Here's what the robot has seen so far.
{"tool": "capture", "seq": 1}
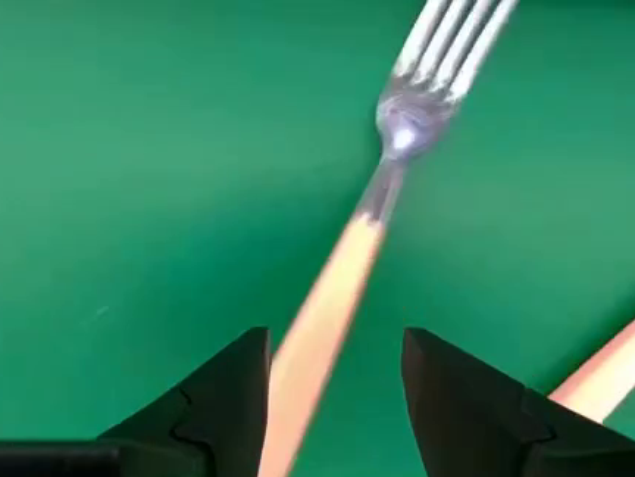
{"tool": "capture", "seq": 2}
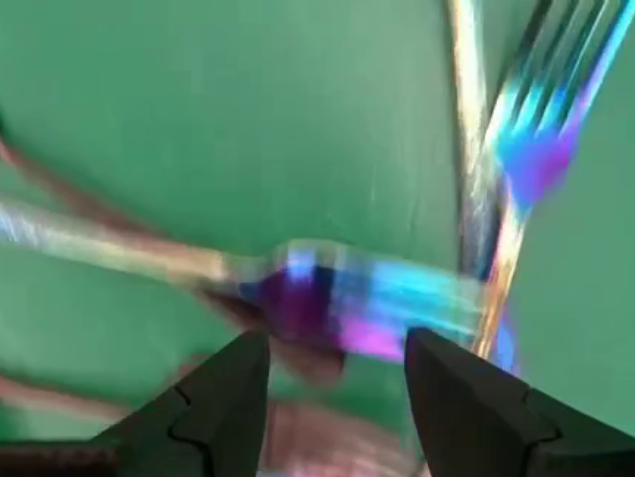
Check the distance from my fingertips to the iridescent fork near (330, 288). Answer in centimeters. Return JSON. {"answer_cm": 5.0}
